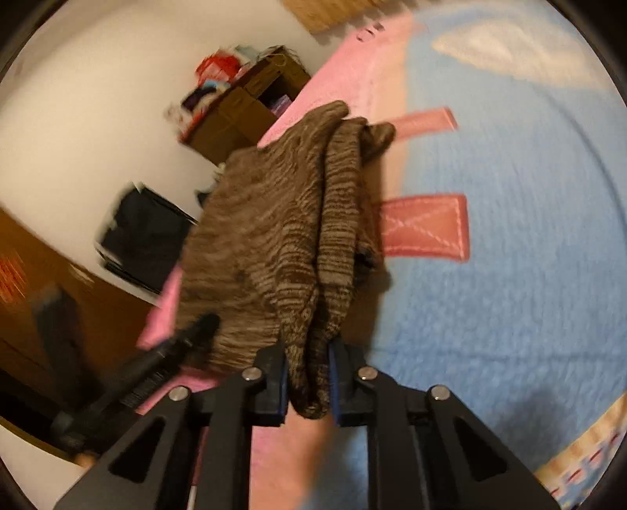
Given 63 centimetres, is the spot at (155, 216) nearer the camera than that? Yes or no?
No.
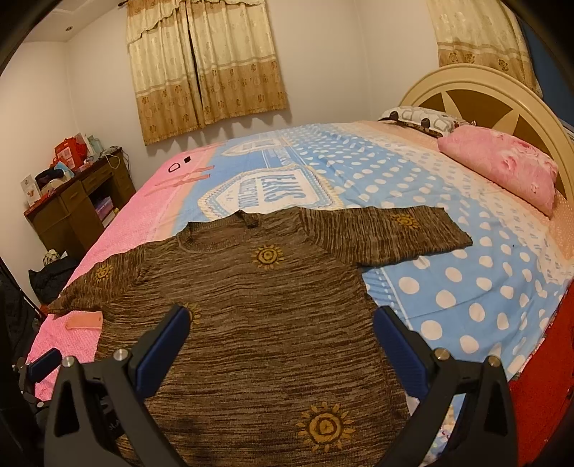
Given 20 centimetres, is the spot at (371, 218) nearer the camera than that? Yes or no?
No.
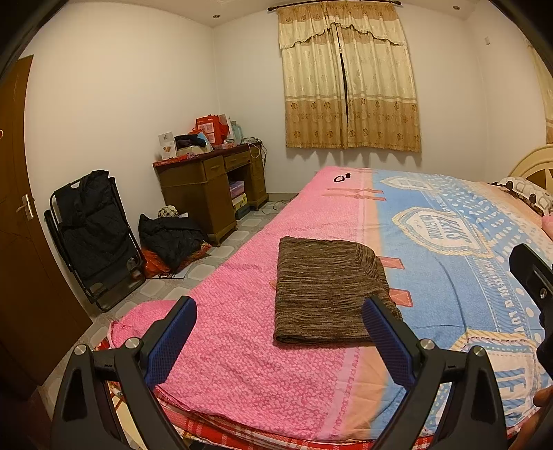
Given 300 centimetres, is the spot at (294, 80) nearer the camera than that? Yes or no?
Yes.
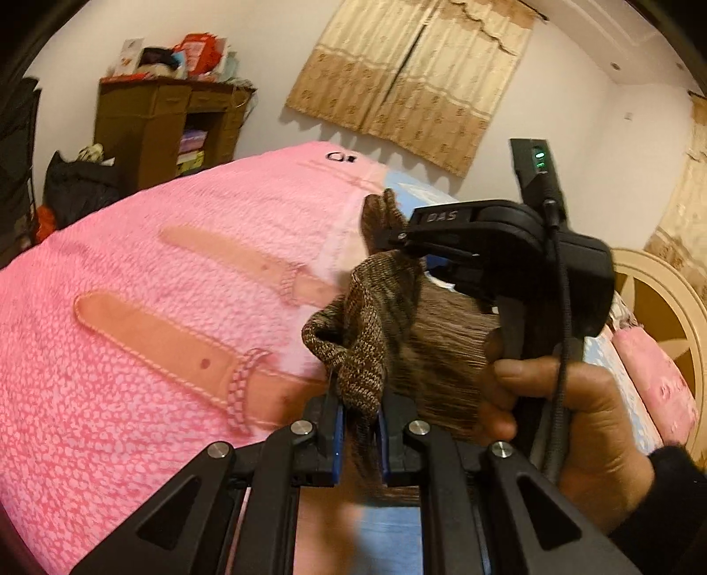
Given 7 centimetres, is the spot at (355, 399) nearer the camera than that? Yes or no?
No.
